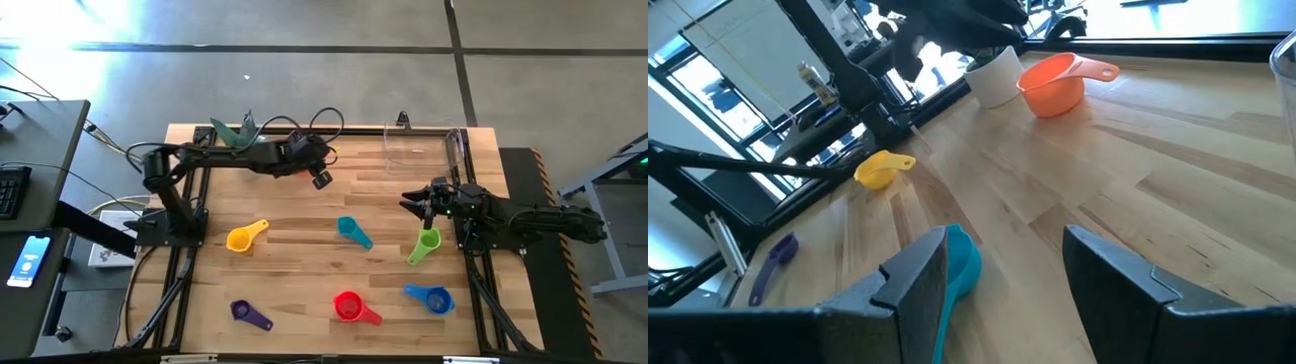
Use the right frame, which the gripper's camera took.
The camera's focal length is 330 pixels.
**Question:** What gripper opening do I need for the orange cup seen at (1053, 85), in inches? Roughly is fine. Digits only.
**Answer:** 4

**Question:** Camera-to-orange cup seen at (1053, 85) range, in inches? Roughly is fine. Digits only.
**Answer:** 16

